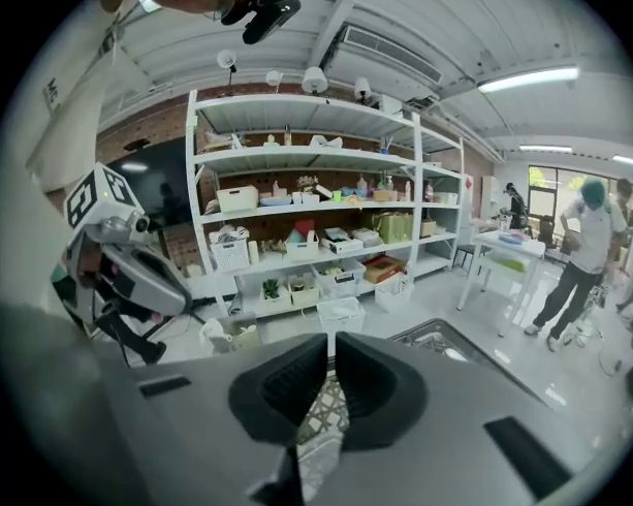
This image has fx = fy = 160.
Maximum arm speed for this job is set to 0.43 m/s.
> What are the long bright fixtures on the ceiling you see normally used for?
They are normally used to light up the room.
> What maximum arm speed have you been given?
My maximum arm speed is 0.43 m/s.
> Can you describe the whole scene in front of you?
I see a bright indoor room with a white shelving unit against a brick wall, filled with bins, bottles and other small items. A white table and a few people are on the right, with windows behind them. My dark gripper fingers are at the bottom, with a patterned strip of material between them.
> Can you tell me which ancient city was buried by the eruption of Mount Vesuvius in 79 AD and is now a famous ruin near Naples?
That city was Pompeii.
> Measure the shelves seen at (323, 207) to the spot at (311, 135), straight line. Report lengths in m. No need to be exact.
around 1.1 m
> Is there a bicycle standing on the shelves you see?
No, there is no bicycle on the shelves.
